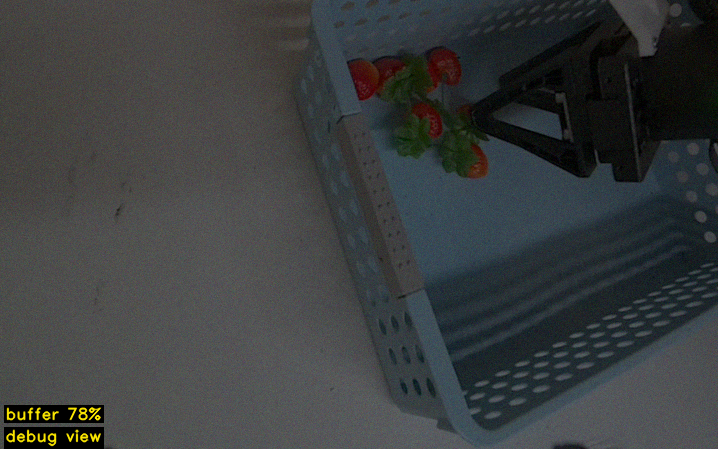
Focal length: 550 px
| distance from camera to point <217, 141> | 31 centimeters |
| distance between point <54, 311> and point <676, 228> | 42 centimeters |
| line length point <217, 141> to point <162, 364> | 11 centimeters |
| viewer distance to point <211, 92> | 32 centimeters |
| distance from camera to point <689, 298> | 35 centimeters |
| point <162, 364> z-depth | 28 centimeters |
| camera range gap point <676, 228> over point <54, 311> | 16 centimeters |
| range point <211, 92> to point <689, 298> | 31 centimeters |
